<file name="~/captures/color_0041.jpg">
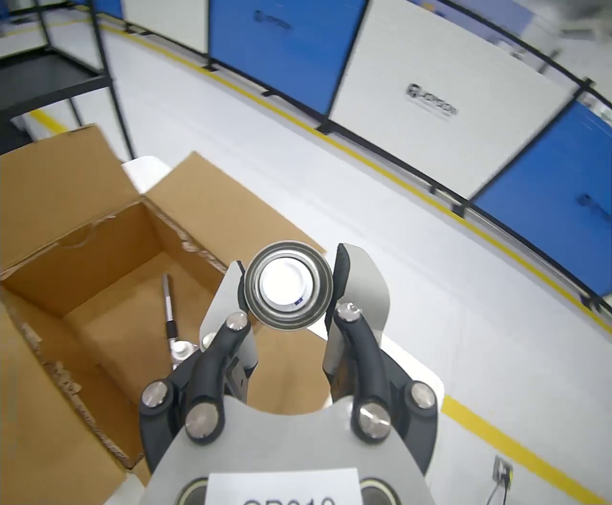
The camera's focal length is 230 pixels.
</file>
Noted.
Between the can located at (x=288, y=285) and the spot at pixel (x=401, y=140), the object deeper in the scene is the spot at pixel (x=401, y=140).
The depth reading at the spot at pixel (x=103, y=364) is 15 in.
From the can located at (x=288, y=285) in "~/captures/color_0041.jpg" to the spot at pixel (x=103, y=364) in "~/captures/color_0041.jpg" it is 18 in.
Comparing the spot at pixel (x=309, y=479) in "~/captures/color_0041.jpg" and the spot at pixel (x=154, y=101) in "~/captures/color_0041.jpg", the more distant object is the spot at pixel (x=154, y=101) in "~/captures/color_0041.jpg".
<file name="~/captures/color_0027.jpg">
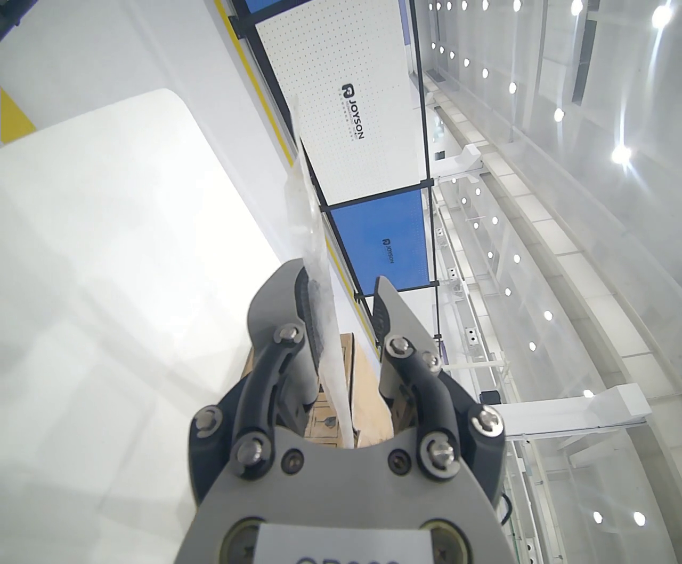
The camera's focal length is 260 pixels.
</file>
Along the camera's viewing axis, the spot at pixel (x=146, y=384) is 9 in out.
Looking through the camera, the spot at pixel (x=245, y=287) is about 16 in away.
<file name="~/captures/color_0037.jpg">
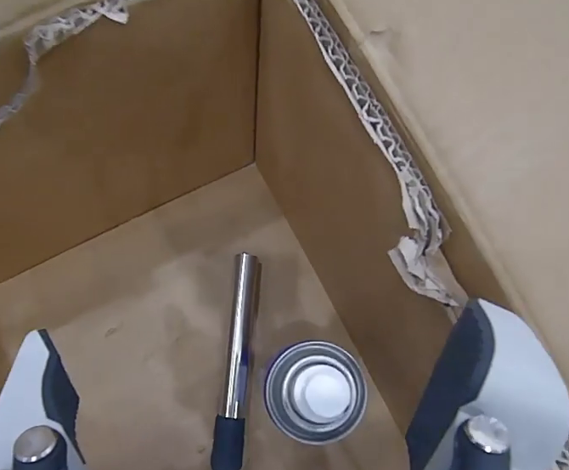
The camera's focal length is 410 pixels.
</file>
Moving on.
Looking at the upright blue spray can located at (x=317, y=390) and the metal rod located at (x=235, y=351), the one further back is the metal rod.
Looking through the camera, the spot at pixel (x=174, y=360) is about 10 in away.
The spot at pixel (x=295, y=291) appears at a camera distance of 10 in.
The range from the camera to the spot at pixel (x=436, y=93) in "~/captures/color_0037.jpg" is 5 in.
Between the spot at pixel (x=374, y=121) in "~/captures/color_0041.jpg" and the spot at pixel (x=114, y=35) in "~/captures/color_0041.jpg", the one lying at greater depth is the spot at pixel (x=114, y=35) in "~/captures/color_0041.jpg".
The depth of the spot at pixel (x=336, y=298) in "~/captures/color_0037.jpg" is 10 in.
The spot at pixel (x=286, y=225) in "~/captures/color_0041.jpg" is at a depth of 15 in.
